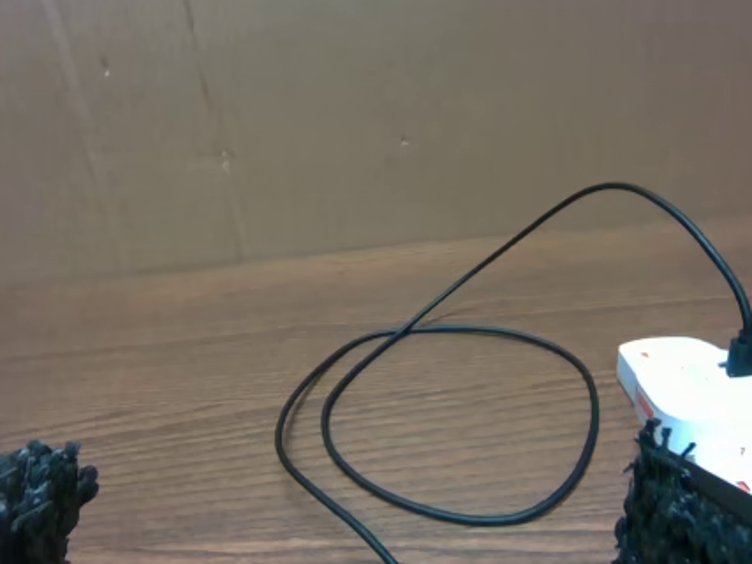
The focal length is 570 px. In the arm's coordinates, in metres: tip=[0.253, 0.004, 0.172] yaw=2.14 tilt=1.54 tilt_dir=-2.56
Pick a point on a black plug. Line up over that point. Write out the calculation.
Black plug: pixel (744, 356)
Spot straight below the gripper: below the picture
Error right in the picture ≈ 0.177 m
Error up in the picture ≈ 0.165 m
Picture right, in the arm's axes = (cos(yaw), sin(yaw)) = (cos(2.14), sin(2.14)) = (-0.539, 0.842)
Picture up, in the arm's axes = (-sin(yaw), cos(yaw)) = (-0.842, -0.539)
Move = error right * picture right + error up * picture up = 0.177 * (-0.539, 0.842) + 0.165 * (-0.842, -0.539) = (-0.234, 0.060) m
Goal = tip + move = (0.253, 0.004) + (-0.234, 0.060) = (0.019, 0.064) m
Length of the move = sqrt((-0.234)^2 + 0.060^2) = 0.242 m
Lined up to begin with (within 0.02 m)? 0.242 >= 0.02, so no
